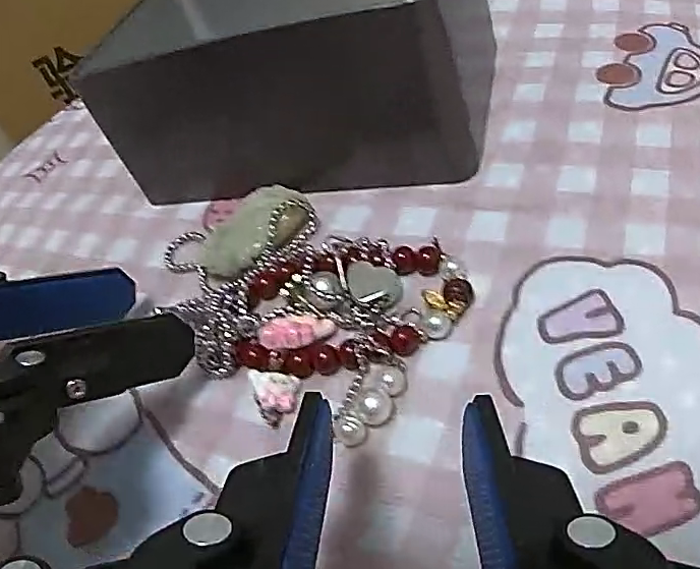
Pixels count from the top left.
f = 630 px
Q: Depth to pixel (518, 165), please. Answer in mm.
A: 204 millimeters
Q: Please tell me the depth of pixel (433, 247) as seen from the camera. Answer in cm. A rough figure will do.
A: 18 centimeters
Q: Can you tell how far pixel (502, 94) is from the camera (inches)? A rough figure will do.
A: 9 inches
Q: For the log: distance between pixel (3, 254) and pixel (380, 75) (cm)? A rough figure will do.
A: 21 centimeters
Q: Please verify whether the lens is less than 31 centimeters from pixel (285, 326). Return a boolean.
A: true
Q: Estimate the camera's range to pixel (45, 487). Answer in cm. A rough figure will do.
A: 18 centimeters
